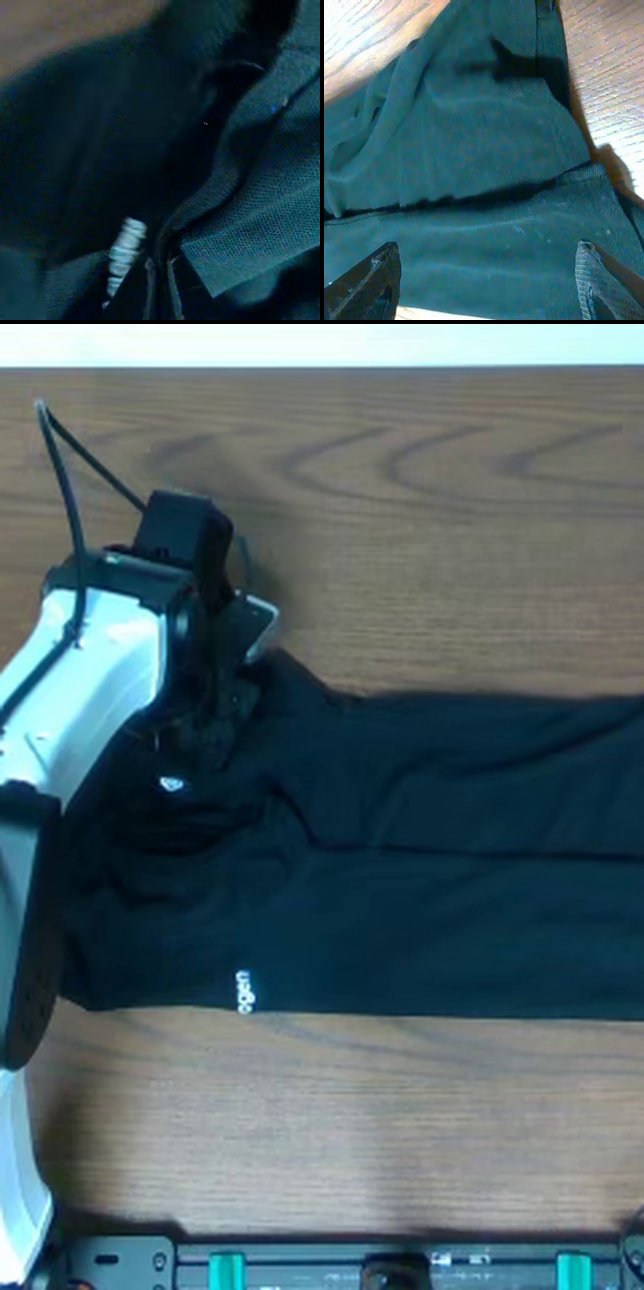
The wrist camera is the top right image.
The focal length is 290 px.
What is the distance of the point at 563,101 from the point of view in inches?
7.34

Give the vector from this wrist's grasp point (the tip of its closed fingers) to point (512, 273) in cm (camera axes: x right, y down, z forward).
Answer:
(2.2, 5.6, 13.6)

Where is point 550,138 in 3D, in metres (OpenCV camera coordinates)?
(0.044, -0.015, 0.192)

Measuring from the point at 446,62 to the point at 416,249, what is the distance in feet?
0.578

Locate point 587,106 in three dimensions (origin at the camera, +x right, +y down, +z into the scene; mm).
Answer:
(67, -35, 184)

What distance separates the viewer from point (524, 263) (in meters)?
0.222

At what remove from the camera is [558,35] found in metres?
0.180

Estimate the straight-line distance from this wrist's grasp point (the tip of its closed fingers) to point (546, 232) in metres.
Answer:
0.121

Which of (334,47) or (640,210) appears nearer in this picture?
(640,210)

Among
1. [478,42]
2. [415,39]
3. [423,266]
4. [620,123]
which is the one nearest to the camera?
[620,123]

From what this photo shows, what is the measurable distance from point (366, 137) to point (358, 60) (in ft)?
0.251

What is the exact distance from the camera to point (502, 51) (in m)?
0.198

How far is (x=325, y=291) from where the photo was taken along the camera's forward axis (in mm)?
63

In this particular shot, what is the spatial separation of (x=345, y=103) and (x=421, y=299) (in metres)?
0.218

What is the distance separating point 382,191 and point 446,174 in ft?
0.314

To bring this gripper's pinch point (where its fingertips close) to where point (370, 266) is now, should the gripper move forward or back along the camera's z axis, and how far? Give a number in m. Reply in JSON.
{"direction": "back", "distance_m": 0.020}

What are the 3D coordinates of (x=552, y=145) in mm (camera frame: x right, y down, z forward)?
(46, -10, 193)

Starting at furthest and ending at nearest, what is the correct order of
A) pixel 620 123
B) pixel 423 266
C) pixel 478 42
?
pixel 423 266 > pixel 478 42 > pixel 620 123

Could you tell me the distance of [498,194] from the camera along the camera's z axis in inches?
8.82

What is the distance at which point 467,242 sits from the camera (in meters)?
0.245

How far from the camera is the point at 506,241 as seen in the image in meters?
0.225

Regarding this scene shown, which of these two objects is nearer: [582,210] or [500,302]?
[582,210]

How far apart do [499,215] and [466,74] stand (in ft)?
0.354

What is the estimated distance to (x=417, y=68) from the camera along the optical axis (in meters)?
0.223

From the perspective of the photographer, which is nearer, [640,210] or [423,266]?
[640,210]

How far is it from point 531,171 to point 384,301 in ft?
0.463

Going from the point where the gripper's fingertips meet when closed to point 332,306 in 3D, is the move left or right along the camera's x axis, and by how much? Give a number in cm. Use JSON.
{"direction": "left", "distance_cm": 3.1}
